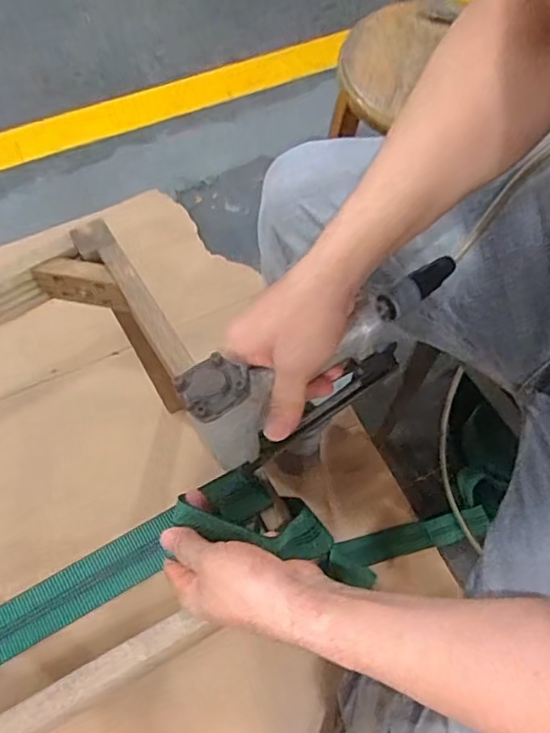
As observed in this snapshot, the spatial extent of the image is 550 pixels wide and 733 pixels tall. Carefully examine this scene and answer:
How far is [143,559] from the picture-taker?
489 millimetres

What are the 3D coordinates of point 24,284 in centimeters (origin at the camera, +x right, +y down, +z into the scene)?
(-27.2, -8.4, 65.6)

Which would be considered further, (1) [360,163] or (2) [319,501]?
(2) [319,501]

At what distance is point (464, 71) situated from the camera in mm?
387

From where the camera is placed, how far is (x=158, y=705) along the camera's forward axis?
795 millimetres

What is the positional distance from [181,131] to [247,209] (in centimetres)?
26.6

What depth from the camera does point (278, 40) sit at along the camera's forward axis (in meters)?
1.727

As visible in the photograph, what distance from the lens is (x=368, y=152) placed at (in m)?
0.566

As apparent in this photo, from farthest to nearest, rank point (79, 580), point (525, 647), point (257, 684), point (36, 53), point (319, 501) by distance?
point (36, 53)
point (319, 501)
point (257, 684)
point (79, 580)
point (525, 647)

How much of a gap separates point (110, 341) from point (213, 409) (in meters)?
0.758

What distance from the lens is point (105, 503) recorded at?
0.948 meters

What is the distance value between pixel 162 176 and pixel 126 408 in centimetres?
53.5

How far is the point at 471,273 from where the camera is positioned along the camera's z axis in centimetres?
50.0

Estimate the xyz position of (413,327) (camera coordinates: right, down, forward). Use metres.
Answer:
(0.135, -0.035, 0.564)

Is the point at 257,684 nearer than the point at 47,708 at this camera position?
No

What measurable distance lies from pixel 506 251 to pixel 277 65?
1.126 meters

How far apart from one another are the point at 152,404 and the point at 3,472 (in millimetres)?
267

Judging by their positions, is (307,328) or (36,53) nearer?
(307,328)

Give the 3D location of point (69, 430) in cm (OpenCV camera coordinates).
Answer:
(-35.5, 11.6, 101.3)

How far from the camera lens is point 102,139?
1.376m

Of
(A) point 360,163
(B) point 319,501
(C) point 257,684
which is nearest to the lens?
(A) point 360,163

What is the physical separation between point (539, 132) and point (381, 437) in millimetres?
633

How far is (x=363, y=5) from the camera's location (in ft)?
5.587
